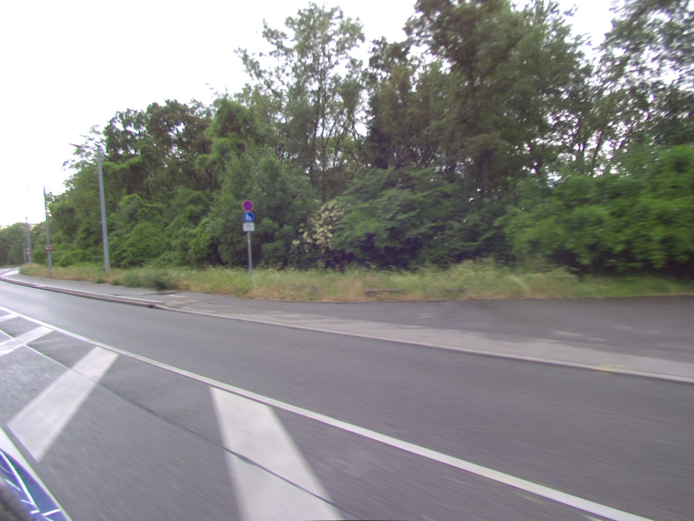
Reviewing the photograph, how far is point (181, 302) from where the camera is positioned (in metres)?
15.5

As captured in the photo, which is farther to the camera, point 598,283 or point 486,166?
point 486,166

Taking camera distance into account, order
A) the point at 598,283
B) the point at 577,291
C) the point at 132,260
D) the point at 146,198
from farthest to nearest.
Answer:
the point at 146,198, the point at 132,260, the point at 598,283, the point at 577,291

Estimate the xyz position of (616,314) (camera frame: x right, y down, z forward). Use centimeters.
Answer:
(587, 114, 928)

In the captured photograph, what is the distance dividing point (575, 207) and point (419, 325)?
9622mm

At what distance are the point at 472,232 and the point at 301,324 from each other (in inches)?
462

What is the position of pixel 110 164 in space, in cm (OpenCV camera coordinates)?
(-2566, -1017, 4785)

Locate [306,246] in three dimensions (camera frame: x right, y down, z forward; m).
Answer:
(-1.97, -0.66, 21.45)

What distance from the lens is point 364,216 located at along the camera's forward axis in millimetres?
20234

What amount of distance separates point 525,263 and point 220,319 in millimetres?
11136

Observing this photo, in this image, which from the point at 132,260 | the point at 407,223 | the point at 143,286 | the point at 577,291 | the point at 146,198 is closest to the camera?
the point at 577,291

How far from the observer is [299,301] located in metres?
14.6

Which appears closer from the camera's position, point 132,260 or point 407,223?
point 407,223

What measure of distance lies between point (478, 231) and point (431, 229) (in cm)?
247

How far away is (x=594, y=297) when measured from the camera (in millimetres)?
12802

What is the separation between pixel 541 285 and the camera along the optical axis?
1350cm

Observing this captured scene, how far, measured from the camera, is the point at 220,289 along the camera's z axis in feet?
58.4

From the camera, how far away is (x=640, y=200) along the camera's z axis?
45.2 feet

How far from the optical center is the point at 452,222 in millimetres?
19162

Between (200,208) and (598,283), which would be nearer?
(598,283)

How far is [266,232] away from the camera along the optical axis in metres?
21.8

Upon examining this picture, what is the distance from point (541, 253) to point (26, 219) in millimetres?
82426

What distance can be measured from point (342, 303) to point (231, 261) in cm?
1041
